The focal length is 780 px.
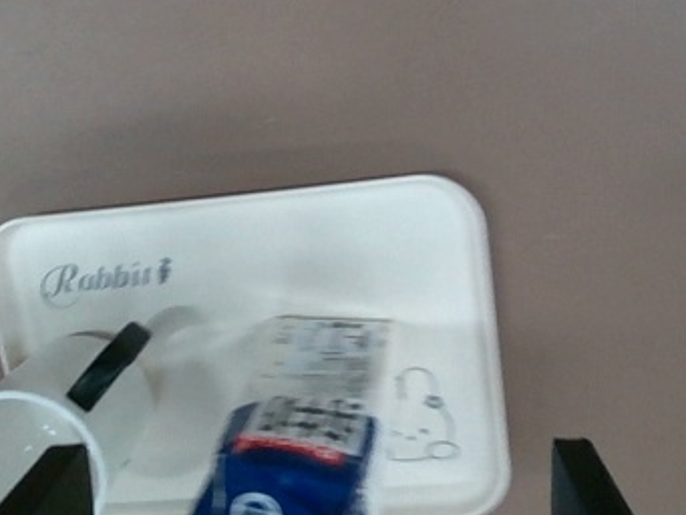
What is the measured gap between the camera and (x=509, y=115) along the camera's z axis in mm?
428

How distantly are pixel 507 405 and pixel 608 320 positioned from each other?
0.264 feet

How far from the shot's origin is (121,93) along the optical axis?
1.491 feet

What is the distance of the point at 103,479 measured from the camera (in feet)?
1.43

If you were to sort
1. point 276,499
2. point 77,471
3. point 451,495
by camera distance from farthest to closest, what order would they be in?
point 451,495, point 276,499, point 77,471

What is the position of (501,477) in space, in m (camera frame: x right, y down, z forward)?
(0.098, 0.134, 0.490)

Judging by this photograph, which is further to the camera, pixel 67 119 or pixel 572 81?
pixel 67 119

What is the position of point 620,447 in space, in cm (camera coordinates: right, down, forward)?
(17.0, 11.5, 48.3)

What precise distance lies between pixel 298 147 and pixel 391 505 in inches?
9.28

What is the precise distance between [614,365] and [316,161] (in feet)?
0.70

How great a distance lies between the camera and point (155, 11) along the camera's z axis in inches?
17.17

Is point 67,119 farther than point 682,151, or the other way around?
point 67,119

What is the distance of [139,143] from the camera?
0.46m

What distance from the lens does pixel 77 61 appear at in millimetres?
452

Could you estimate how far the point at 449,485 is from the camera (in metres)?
0.50

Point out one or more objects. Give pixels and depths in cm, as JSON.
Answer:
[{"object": "milk", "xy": [290, 509], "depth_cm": 30.6}, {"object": "tray", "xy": [330, 230], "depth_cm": 46.1}]

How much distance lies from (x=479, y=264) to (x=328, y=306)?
94 mm

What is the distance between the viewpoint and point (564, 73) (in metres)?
0.42
